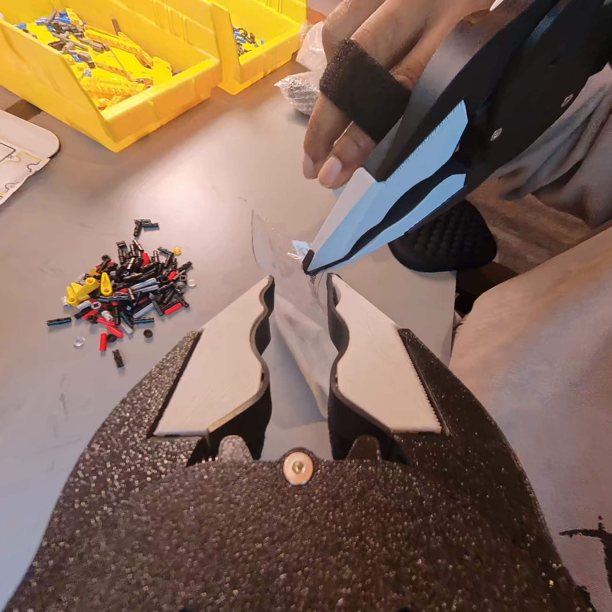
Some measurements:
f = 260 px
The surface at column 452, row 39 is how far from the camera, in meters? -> 0.09 meters.
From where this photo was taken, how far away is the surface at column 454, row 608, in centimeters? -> 4 centimeters.
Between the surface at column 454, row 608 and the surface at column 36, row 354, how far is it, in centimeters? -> 31 centimeters.
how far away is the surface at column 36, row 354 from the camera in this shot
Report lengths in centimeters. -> 22 centimeters.
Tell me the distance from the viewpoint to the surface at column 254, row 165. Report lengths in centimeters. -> 37 centimeters.
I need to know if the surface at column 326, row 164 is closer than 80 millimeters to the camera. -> No.
